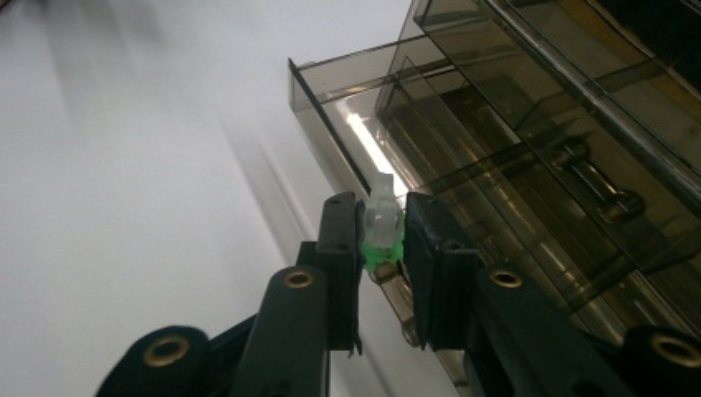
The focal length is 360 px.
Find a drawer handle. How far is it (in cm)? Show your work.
Location: (622, 204)
Edges: (560, 146), (631, 217)
Size in pixels = √((631 - 560)² + (217 - 146)²) = 100 px
Real size ≈ 3.3 cm
Depth = focal length × real size / size in pixels = 360 × 3.3 / 100 = 11.9 cm
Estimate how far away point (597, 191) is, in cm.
12.5
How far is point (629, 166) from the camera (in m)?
0.120
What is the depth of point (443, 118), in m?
0.188
